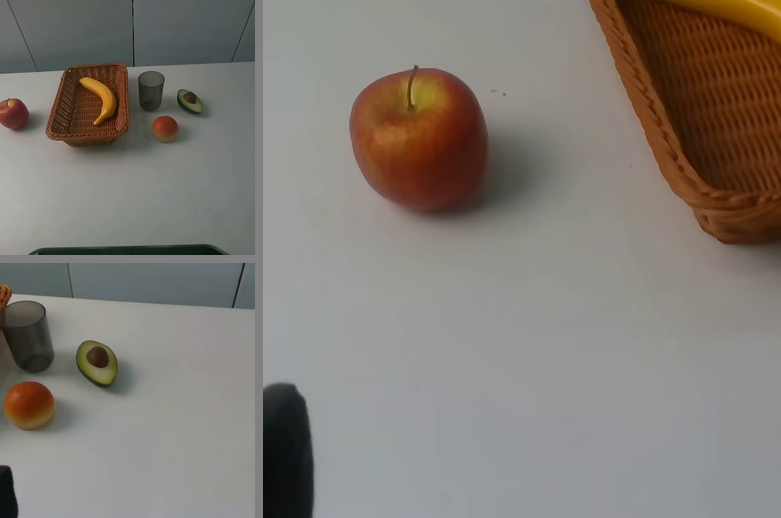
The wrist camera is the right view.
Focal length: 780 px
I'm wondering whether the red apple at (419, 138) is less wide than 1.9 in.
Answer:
no
